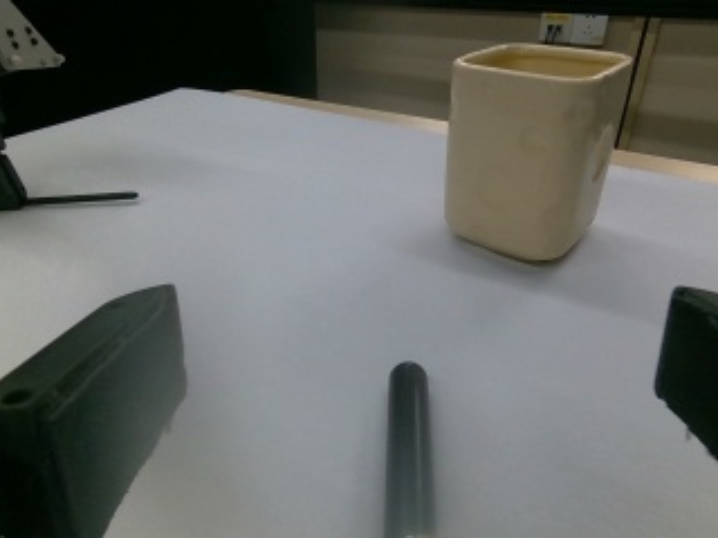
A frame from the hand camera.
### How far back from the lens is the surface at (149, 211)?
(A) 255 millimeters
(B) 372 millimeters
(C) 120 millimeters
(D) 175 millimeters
(B)

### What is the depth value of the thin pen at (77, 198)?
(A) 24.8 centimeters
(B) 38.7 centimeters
(B)

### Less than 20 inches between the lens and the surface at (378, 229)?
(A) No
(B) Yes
(B)

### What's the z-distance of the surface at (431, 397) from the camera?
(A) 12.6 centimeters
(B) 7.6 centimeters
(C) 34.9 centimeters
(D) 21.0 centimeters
(D)

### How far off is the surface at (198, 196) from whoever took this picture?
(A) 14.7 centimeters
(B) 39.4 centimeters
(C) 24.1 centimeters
(B)

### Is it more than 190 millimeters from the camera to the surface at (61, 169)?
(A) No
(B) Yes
(B)

